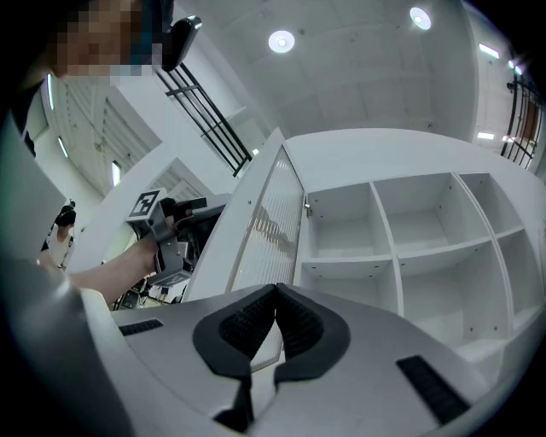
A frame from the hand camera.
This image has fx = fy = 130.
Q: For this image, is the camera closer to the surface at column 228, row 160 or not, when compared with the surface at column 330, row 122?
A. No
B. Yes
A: B.
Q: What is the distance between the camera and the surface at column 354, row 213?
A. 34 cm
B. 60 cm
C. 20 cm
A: B.
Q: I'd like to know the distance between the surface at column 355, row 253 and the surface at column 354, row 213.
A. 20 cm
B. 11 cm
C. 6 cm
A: A.
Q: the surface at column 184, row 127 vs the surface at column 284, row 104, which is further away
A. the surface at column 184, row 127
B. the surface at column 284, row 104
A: B.
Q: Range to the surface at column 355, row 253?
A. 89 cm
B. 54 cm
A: B.
